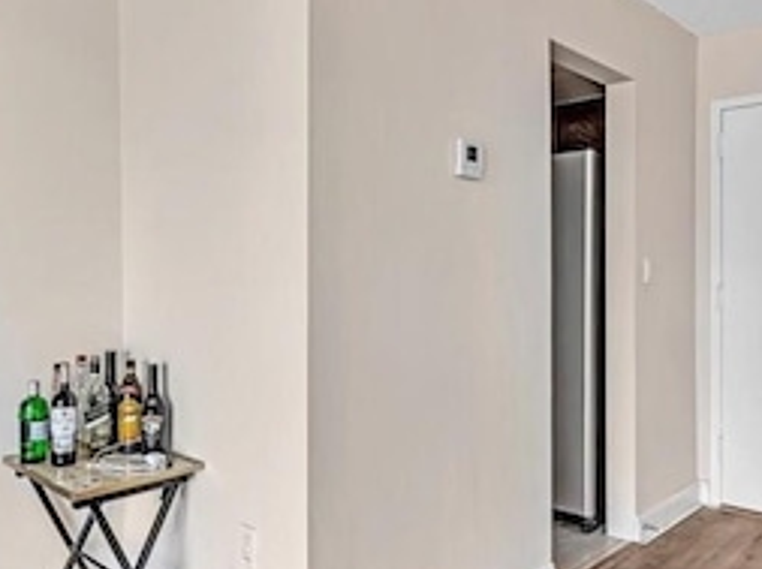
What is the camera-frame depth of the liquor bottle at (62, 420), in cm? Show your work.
Opposite edges: (62, 363), (62, 466)
Actual size across the view ≈ 31.0 cm
Size in pixels = 466 - 363 = 103 px
Focal length ≈ 760 px
Depth = focal length · actual size / size in pixels = 760 · 31.0 / 103 = 228.7 cm
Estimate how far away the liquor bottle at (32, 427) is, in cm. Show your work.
Opposite edges: (34, 380), (34, 464)
Actual size across the view ≈ 25.6 cm
Size in pixels = 464 - 380 = 84 px
Depth = focal length · actual size / size in pixels = 760 · 25.6 / 84 = 231.6 cm
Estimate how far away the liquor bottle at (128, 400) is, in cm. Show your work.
Opposite edges: (130, 360), (130, 451)
Actual size across the view ≈ 29.0 cm
Size in pixels = 451 - 360 = 91 px
Depth = focal length · actual size / size in pixels = 760 · 29.0 / 91 = 242.2 cm
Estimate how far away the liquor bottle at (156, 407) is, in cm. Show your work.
Opposite edges: (157, 363), (155, 452)
Actual size across the view ≈ 28.3 cm
Size in pixels = √((157 - 155)² + (452 - 363)²) = 89 px
Depth = focal length · actual size / size in pixels = 760 · 28.3 / 89 = 241.7 cm
